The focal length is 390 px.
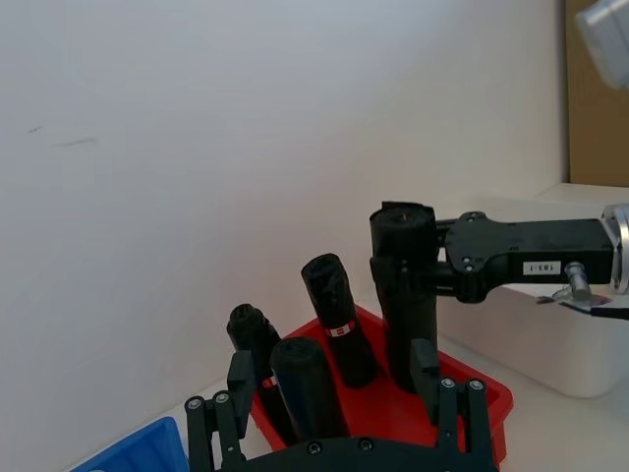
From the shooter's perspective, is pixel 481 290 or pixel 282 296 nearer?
pixel 481 290

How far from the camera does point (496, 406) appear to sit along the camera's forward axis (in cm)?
30.5

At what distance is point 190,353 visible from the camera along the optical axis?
1.702ft

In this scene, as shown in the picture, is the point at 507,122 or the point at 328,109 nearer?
the point at 328,109

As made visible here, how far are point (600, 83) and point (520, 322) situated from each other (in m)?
0.61

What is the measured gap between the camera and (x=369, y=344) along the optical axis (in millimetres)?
448

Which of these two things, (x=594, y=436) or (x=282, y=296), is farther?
(x=282, y=296)

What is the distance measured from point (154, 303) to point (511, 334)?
41.1 cm

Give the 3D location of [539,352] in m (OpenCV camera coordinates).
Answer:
(0.214, 0.117, 0.369)

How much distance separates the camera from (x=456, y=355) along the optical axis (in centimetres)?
46.4

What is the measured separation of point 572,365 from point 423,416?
0.487 feet

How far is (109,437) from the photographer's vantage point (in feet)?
1.59

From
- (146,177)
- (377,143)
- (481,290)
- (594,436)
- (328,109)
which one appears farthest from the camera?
(377,143)

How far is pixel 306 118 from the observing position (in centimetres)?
53.8

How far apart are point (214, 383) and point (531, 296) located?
42.3 cm

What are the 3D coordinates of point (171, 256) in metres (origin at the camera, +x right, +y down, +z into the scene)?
(-0.181, 0.032, 0.483)

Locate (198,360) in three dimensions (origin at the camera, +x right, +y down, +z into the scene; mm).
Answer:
(-161, 177, 526)

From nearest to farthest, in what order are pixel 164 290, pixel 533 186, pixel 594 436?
pixel 594 436 → pixel 164 290 → pixel 533 186

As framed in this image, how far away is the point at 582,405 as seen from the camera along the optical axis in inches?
14.29

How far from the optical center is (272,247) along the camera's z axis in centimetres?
54.9

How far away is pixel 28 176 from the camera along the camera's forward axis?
0.40m

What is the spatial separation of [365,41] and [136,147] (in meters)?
0.35

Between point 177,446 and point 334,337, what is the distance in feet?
0.61
